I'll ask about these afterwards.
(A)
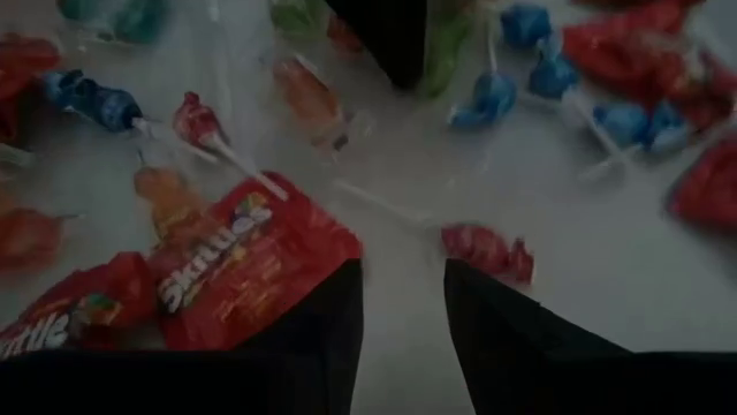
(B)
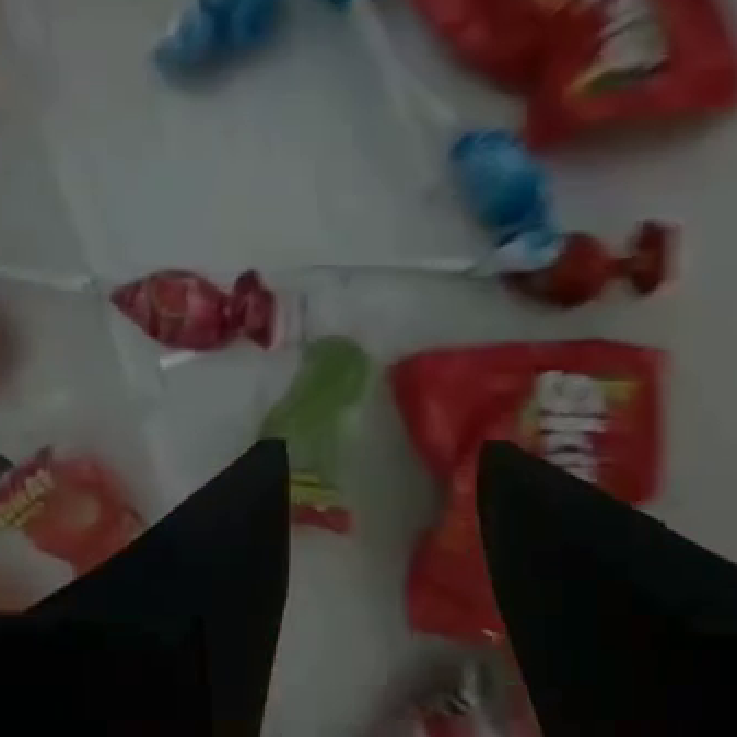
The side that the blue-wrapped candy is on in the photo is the left.
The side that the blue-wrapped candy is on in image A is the right.
